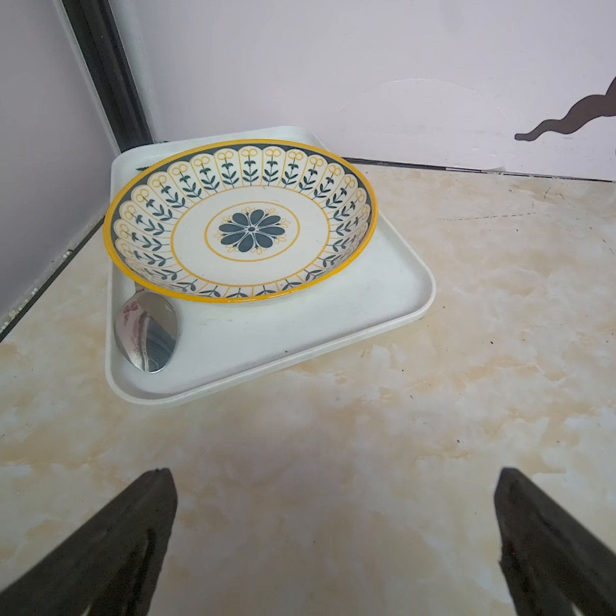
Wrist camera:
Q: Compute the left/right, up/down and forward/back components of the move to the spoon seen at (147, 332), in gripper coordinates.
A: Left: 0.113m, down: 0.030m, forward: 0.122m.
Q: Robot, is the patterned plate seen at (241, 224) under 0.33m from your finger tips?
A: Yes.
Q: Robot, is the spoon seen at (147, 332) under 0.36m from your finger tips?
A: Yes.
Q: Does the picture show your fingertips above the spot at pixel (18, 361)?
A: No.
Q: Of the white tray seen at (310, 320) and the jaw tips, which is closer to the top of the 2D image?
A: The white tray seen at (310, 320).
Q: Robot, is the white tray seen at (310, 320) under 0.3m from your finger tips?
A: Yes.
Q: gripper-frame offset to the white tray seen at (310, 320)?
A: Left: 0.010m, down: 0.031m, forward: 0.139m.
